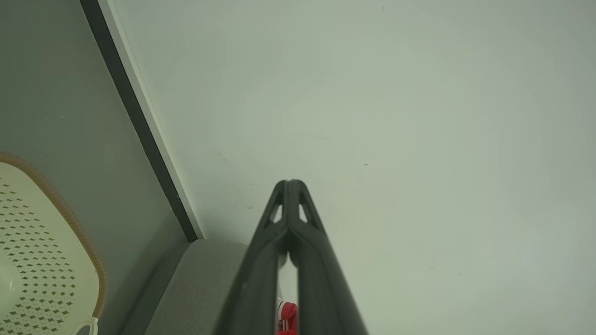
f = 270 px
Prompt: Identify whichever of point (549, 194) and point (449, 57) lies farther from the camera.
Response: point (549, 194)

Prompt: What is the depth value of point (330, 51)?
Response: 0.564 m

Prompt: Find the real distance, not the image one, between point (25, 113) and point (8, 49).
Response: 0.104 m

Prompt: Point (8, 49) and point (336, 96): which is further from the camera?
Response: point (336, 96)

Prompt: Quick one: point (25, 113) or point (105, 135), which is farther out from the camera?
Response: point (105, 135)

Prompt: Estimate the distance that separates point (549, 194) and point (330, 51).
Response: 0.661 m

